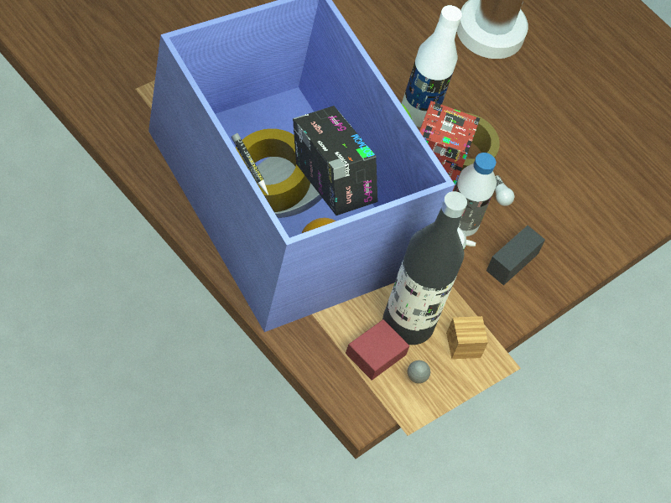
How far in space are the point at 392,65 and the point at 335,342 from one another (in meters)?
0.529

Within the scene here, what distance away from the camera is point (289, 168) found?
2.491 m

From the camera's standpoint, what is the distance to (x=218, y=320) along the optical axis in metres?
3.386

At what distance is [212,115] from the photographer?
7.577 feet

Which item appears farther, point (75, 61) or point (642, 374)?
point (642, 374)

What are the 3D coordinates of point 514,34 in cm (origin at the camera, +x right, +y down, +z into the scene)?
(28.7, -34.8, 273.9)

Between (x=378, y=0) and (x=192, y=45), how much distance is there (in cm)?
46.9

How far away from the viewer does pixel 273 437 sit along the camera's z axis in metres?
3.262

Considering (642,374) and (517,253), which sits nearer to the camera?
(517,253)

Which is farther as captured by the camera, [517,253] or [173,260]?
[173,260]

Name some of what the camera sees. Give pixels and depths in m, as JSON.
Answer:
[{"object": "bottle", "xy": [476, 191], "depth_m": 2.453}, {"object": "marker", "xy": [249, 161], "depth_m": 2.363}]

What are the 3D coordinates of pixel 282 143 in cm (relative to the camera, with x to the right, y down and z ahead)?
(-7.6, -15.3, 242.2)

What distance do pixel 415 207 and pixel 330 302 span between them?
0.678 feet

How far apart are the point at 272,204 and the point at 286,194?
27 millimetres

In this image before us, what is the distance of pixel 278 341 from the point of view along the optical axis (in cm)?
238.7

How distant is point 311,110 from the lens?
8.607ft

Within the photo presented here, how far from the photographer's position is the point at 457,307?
246.9 cm

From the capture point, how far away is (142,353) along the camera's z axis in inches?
130.55
